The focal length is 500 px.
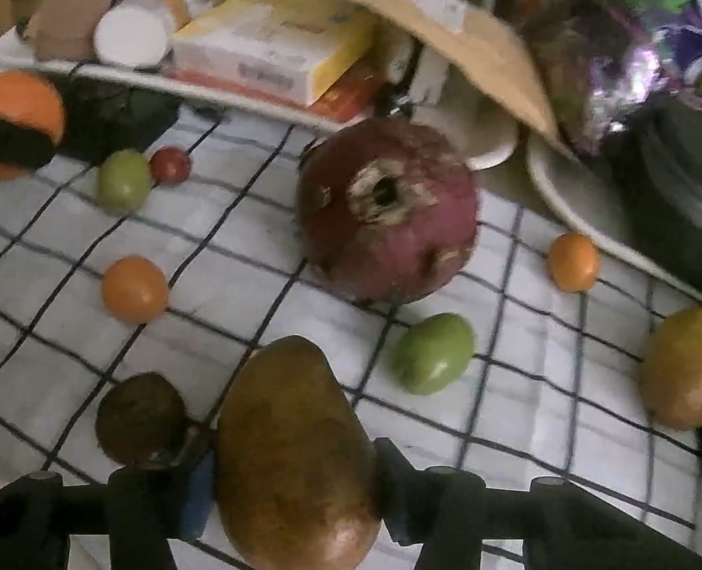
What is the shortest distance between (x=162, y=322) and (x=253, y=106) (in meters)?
0.146

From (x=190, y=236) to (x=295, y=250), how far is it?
0.165 ft

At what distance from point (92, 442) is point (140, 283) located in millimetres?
65

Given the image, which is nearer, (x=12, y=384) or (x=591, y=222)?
(x=12, y=384)

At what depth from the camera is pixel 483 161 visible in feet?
0.891

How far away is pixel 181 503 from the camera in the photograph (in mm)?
84

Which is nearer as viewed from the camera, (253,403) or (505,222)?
(253,403)

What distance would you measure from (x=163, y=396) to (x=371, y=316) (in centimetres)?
9.5

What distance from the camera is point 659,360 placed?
0.197m

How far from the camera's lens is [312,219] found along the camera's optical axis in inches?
7.40

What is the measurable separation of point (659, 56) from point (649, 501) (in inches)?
9.69

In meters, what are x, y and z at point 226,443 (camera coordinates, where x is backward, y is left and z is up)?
(-0.120, 0.031, -0.040)

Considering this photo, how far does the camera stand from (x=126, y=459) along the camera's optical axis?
148 millimetres

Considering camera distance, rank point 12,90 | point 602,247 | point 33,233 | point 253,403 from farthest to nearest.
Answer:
point 602,247
point 33,233
point 12,90
point 253,403

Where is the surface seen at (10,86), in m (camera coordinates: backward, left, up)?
(-0.162, 0.139, 0.088)

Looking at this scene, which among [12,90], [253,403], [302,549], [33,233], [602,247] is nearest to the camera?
[302,549]

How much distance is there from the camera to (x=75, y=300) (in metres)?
0.195

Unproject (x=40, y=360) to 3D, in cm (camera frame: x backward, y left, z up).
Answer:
(-17.5, 12.7, -2.9)

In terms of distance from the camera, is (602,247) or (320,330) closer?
(320,330)

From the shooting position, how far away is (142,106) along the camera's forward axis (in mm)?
275

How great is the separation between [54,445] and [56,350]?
1.69 inches

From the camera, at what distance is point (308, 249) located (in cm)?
19.8

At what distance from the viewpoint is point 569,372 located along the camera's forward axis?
0.212 m
